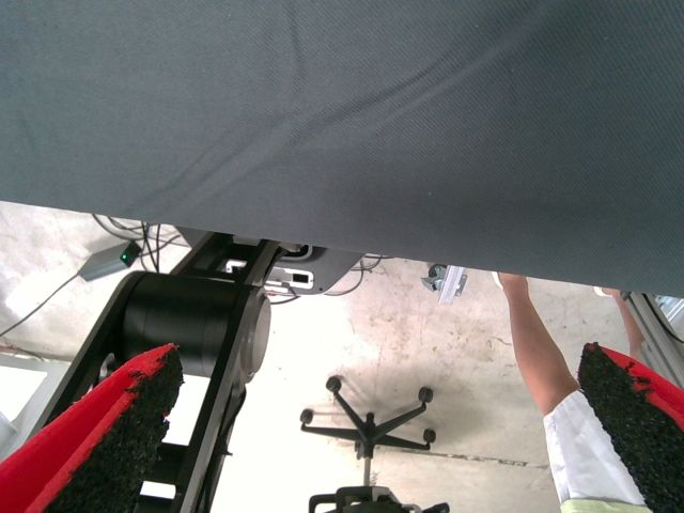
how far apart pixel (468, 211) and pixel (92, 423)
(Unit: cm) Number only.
15.7
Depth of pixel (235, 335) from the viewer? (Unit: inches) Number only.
18.0
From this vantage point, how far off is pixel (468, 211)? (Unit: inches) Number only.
7.1
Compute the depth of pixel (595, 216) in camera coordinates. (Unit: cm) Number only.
17.7
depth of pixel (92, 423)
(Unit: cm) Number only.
6.9
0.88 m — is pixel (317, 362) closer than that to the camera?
no
